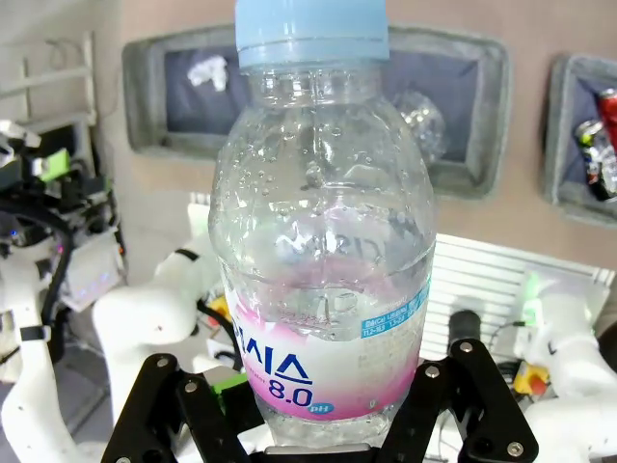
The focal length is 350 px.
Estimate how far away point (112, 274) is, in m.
2.358
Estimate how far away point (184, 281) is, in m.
0.660
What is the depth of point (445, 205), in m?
0.526
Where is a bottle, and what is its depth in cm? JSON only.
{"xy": [322, 214], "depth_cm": 7.4}
